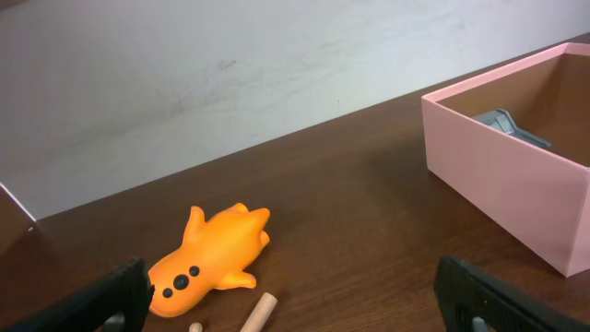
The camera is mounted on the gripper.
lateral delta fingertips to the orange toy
Maybe 2.9 in left.
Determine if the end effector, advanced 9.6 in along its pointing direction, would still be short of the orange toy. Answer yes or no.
No
